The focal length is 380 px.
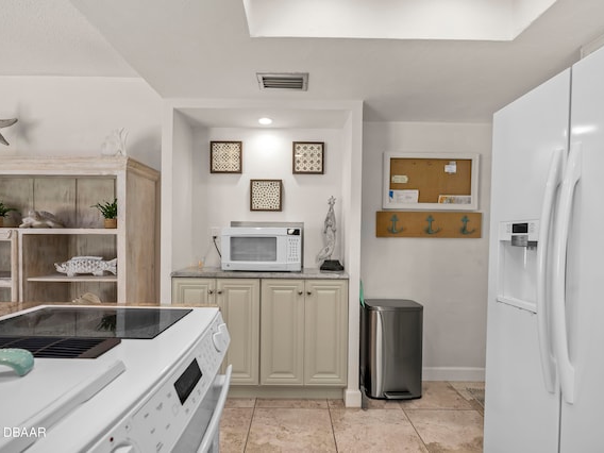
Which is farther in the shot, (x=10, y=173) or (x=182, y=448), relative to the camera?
(x=10, y=173)

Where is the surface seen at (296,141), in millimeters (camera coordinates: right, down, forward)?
(-50, -728, 3291)

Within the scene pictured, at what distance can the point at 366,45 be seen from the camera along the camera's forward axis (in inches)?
75.7

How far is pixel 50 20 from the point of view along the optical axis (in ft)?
7.61

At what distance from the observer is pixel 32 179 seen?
2.99 metres

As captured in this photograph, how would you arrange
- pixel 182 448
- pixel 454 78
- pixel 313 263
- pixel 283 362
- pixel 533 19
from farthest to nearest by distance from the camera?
pixel 313 263 → pixel 283 362 → pixel 454 78 → pixel 533 19 → pixel 182 448

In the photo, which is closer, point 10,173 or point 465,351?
point 10,173

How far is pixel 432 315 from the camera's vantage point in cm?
334

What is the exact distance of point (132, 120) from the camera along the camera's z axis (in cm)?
314

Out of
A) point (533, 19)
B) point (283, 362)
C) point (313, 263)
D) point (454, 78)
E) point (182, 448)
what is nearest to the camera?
point (182, 448)

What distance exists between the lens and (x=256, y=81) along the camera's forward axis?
242 cm

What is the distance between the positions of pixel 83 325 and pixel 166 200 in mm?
1811

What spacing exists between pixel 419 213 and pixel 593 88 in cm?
224

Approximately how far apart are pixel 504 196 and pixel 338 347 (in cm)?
169

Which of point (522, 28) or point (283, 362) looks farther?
point (283, 362)

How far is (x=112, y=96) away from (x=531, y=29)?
295 centimetres

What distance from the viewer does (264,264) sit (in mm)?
2855

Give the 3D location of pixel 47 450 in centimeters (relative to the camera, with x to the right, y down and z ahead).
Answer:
(-31, 27, 46)

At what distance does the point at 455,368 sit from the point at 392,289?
871 millimetres

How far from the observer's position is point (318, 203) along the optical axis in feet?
10.9

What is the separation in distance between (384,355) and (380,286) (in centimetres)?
66

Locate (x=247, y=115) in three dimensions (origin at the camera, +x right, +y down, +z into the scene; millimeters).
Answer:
(-418, -848, 2915)

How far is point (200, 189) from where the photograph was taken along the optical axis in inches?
129
